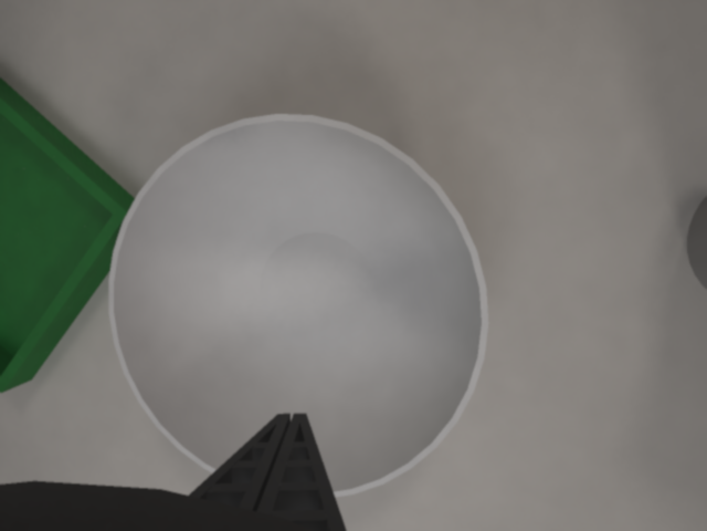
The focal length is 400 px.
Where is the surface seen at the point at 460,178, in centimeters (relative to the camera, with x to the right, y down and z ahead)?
(6.4, -5.2, 24.2)

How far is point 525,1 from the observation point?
0.225 metres

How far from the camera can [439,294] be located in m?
0.225

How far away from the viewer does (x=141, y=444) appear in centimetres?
30.0

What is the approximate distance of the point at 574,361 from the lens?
24.5 centimetres

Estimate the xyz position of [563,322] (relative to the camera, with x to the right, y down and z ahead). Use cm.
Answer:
(12.7, 3.4, 24.4)

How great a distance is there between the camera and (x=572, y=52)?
22.5cm

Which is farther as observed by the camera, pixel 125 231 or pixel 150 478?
pixel 150 478

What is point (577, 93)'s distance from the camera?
227 mm

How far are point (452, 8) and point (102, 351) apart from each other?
0.325m

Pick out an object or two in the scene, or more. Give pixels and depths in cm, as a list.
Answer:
- bowl (298,297): 26.3 cm

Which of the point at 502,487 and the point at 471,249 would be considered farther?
the point at 502,487

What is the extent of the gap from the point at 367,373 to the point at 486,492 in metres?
0.113

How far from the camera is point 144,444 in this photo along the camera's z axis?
30.0cm

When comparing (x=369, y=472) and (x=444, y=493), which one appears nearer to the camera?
(x=369, y=472)

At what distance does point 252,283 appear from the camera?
10.45 inches

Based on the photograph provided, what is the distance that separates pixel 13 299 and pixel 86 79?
168 mm

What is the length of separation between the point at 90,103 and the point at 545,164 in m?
0.296
